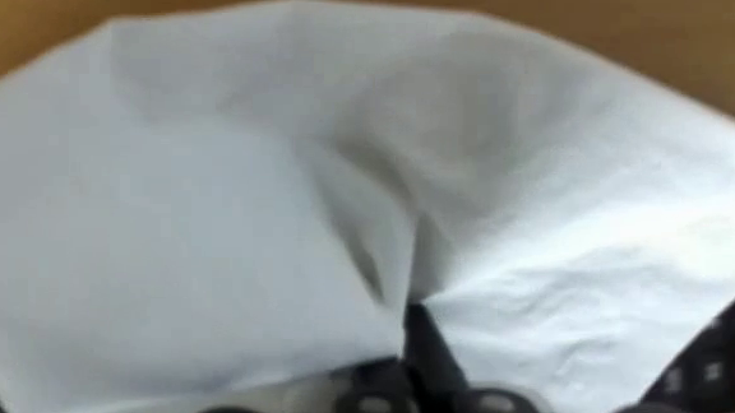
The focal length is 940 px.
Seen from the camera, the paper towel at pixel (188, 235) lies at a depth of 0.15 meters.
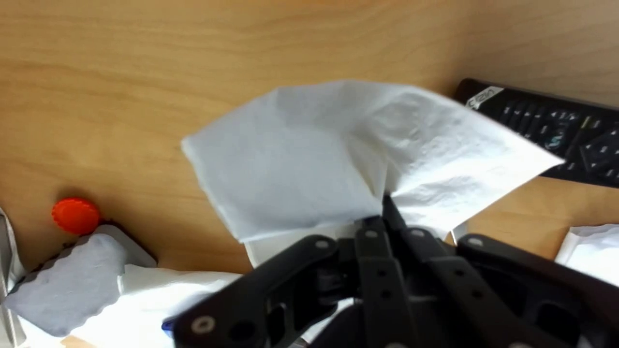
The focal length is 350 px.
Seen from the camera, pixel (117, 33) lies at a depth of 0.21 meters.
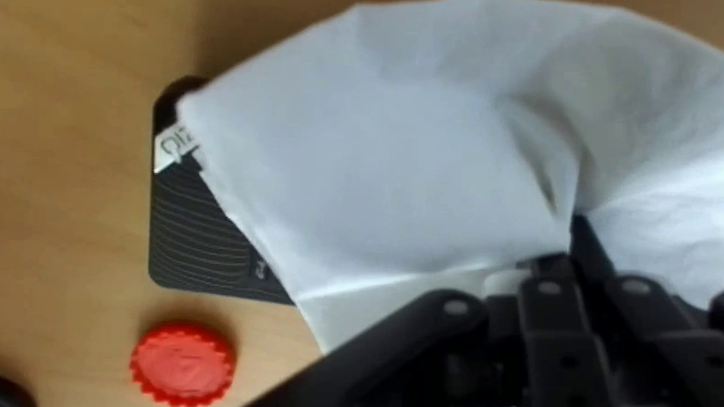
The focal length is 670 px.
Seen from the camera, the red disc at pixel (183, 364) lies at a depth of 0.22 meters.
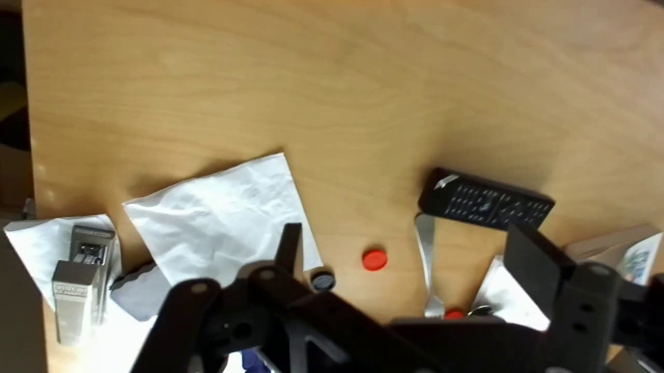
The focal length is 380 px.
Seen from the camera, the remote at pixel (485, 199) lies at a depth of 0.43 meters.
